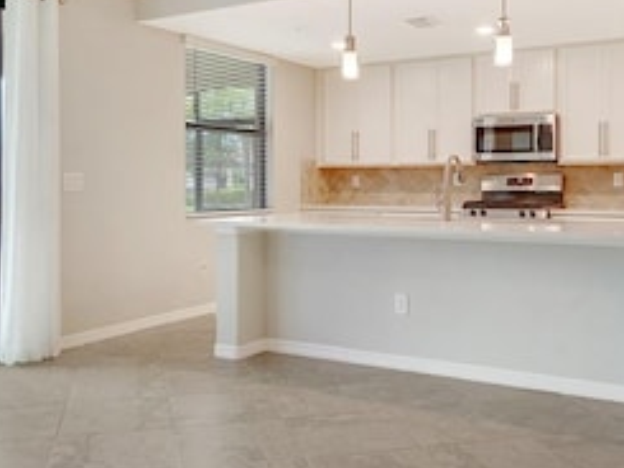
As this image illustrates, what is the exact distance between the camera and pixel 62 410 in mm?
3558

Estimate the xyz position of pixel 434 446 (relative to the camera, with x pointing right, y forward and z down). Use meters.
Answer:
(0.52, 3.10, 0.89)

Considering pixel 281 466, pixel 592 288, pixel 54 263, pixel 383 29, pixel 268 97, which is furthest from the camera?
pixel 268 97

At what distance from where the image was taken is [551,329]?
3871 millimetres

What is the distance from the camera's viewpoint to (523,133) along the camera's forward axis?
20.6ft

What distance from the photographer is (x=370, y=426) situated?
335cm

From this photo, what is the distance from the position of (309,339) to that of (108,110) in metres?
2.17

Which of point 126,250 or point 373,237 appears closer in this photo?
point 373,237

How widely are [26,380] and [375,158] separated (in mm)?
4129

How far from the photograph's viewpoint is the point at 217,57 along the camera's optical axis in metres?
6.24

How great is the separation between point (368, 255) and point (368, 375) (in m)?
0.71

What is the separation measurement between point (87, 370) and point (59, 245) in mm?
882

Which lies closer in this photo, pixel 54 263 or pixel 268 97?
pixel 54 263

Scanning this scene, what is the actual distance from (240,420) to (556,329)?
5.73 feet

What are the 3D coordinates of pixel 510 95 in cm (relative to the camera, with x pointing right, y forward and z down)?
(181, 639, -128)

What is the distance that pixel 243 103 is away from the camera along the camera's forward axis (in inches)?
261

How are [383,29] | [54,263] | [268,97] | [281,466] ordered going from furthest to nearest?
[268,97], [383,29], [54,263], [281,466]

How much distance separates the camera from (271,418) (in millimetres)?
3450

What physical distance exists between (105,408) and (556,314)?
2388 millimetres

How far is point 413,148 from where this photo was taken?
694cm

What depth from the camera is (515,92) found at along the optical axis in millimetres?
6364

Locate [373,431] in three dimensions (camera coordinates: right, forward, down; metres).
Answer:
(0.28, 3.28, 0.88)

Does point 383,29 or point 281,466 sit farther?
point 383,29
